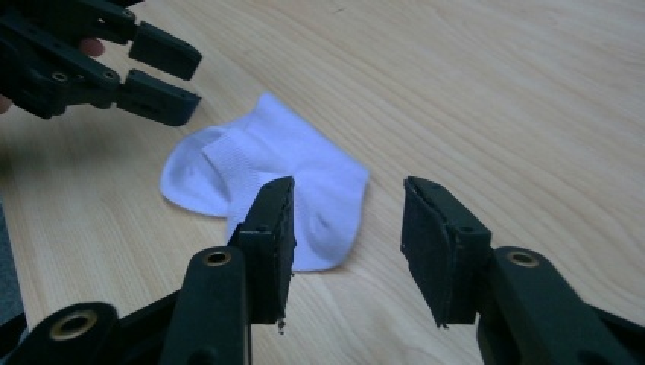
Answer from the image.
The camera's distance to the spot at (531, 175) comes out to 18 centimeters.
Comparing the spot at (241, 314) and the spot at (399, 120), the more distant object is the spot at (399, 120).
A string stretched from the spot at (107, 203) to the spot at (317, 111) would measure 14 centimeters.
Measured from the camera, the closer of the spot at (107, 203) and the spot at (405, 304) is the spot at (405, 304).
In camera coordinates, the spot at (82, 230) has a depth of 19 centimeters.
